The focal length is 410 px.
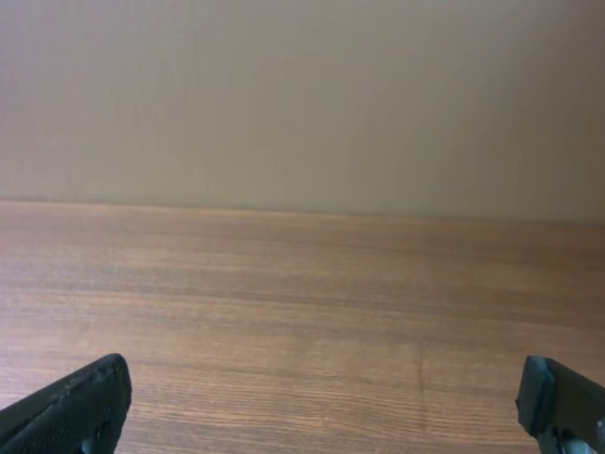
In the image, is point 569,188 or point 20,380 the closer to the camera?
point 20,380

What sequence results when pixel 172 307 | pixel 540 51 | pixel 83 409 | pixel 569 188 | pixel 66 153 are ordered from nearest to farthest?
pixel 83 409 → pixel 172 307 → pixel 540 51 → pixel 569 188 → pixel 66 153

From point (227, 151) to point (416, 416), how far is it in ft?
1.48

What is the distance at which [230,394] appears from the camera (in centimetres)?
32.4

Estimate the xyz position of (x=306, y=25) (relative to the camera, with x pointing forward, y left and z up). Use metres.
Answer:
(0.528, -0.007, 0.260)

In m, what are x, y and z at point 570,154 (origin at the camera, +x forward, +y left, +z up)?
(0.549, -0.380, 0.103)

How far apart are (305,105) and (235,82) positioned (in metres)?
0.10

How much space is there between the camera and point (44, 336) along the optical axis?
39.3 centimetres

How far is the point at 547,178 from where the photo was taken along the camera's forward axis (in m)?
0.57

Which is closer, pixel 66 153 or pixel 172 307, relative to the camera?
pixel 172 307

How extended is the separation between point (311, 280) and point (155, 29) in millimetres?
394

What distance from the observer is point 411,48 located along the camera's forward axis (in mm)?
521

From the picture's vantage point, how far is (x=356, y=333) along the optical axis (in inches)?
15.06

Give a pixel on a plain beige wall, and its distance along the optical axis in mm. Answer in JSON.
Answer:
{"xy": [337, 87], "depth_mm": 556}

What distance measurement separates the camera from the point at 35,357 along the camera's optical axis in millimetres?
367

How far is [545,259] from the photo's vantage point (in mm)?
496

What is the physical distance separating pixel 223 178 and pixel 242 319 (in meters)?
0.29

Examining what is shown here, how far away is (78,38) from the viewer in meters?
0.57
